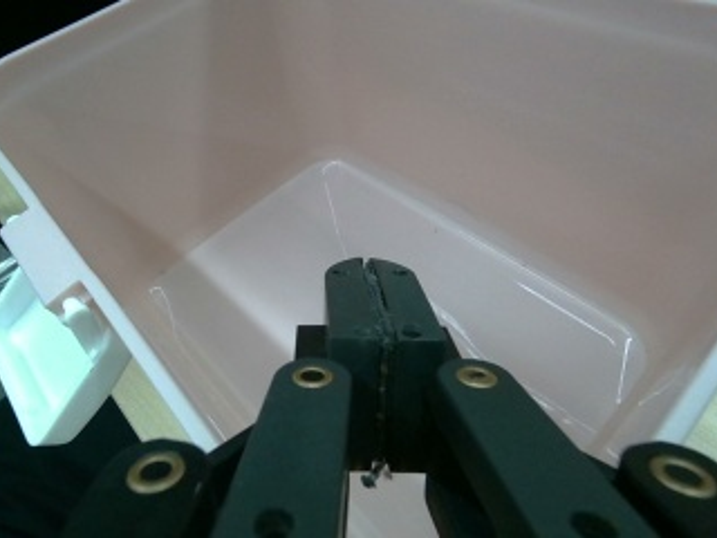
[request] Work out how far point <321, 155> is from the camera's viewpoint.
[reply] 0.297 metres
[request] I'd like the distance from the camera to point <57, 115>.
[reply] 0.180 metres
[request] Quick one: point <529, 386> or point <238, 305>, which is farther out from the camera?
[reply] Point <238, 305>
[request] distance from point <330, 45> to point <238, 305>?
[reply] 0.136 metres
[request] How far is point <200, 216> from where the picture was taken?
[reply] 0.258 metres
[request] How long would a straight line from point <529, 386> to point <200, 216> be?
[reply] 0.181 metres
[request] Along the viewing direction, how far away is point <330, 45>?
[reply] 0.238 metres
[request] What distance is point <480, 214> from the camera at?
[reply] 0.240 metres
